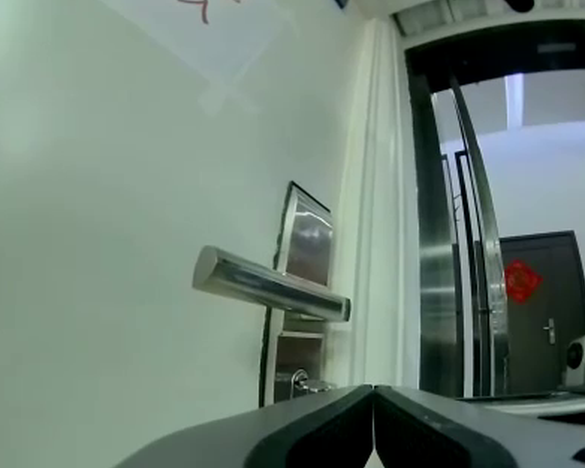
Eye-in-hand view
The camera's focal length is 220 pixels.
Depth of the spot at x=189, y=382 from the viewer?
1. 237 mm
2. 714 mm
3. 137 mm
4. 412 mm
3
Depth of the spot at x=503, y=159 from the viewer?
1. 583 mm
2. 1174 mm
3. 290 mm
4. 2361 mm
4
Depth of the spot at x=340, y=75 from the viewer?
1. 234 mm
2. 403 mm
2
